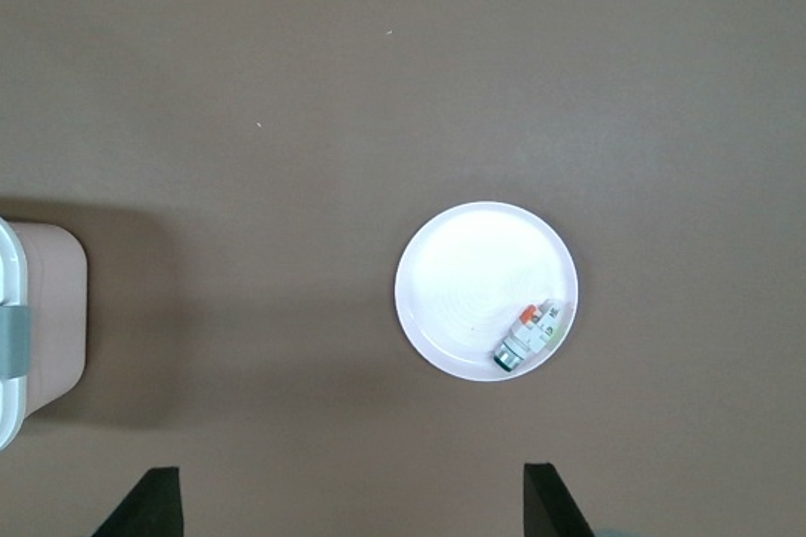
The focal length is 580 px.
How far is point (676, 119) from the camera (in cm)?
57.2
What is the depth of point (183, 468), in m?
0.665
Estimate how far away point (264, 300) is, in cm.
63.8
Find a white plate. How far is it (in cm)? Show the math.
Position in the image: (485, 261)
Edges: (395, 291), (577, 291)
Span in pixels = 577 - 395 = 182 px
True span ≈ 18.5 cm
Distance from the camera = focal length · true span / span in pixels = 580 · 18.5 / 182 = 59.0 cm
